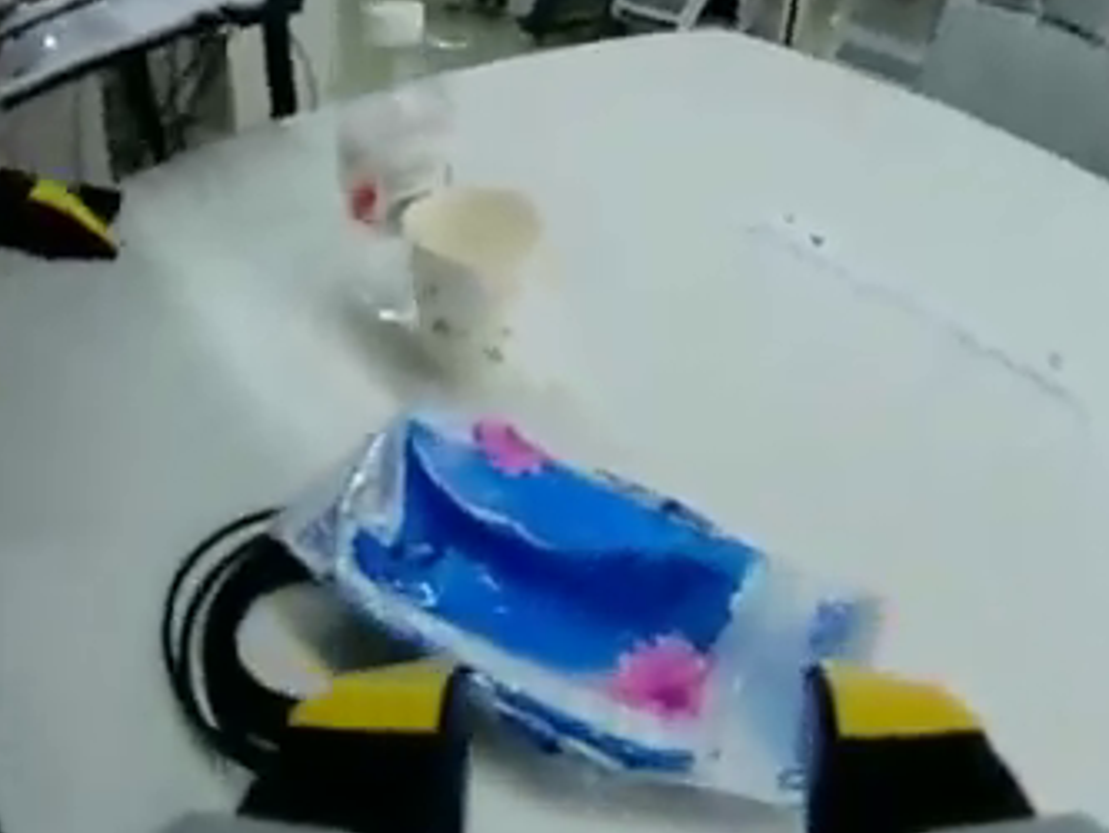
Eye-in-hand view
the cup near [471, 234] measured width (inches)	2
